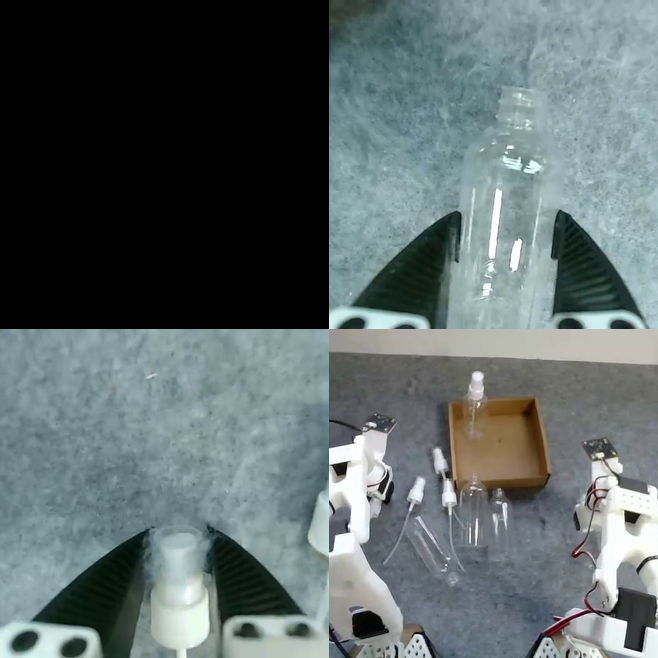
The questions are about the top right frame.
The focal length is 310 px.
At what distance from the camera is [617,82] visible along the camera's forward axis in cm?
12.5

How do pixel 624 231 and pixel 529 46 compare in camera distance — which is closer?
pixel 529 46

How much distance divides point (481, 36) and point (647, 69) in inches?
2.69

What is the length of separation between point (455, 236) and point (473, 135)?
1.77 inches

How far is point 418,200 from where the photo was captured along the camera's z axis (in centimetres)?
14.9

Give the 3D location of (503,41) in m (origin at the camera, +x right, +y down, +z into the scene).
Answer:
(0.004, -0.049, 0.122)

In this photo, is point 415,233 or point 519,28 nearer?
point 519,28

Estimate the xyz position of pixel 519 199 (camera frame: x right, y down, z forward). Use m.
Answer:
(0.011, 0.015, 0.137)

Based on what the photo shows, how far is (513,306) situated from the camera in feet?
0.51

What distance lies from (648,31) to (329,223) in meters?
0.17

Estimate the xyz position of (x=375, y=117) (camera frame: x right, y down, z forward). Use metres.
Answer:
(-0.051, -0.020, 0.136)

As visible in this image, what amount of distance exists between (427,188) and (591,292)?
8.8 centimetres

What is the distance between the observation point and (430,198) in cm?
14.8

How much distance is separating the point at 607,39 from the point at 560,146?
47mm

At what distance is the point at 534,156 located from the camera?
13.5 centimetres

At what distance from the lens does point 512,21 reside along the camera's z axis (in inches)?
4.72

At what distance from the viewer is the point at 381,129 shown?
138 mm

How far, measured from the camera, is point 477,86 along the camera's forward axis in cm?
12.9

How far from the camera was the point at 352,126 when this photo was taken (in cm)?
13.8

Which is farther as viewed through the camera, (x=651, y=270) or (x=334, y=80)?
(x=651, y=270)

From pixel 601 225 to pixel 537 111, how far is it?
0.213 ft
